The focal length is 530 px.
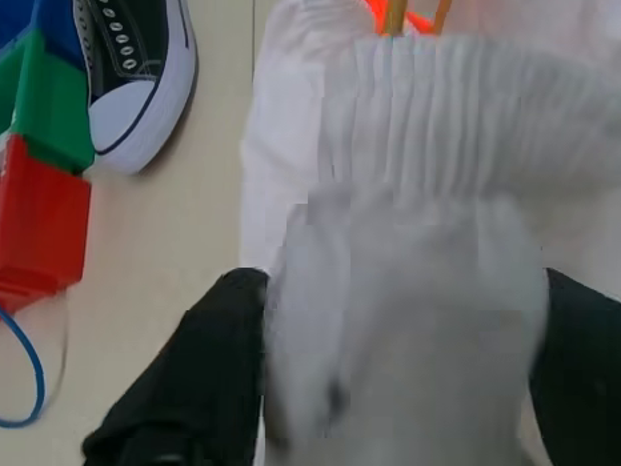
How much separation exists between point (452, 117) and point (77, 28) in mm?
460

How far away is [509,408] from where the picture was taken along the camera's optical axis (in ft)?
0.240

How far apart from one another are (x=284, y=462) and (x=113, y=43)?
1.448 feet

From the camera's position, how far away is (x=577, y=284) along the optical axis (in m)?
0.072

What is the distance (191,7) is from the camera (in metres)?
0.494

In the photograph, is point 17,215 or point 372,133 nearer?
point 372,133

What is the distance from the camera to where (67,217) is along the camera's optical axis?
46.4 centimetres

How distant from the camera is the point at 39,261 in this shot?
1.410 ft

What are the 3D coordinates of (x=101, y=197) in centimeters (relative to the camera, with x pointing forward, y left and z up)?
(47.8, 18.4, 3.1)

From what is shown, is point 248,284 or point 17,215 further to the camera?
point 17,215

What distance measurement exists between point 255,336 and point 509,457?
0.136ft

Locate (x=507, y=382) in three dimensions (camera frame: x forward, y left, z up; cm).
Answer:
(7.3, -2.8, -2.2)

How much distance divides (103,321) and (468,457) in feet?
1.269

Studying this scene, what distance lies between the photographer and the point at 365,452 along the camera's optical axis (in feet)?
0.239

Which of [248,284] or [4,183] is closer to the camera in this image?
[248,284]

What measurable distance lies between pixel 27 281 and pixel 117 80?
176 mm

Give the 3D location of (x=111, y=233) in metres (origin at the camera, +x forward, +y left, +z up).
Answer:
(0.449, 0.165, -0.001)

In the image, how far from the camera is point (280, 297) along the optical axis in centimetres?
7.6

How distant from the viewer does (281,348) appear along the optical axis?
7.4 centimetres

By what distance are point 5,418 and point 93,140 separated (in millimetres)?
248

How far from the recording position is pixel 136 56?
431 millimetres
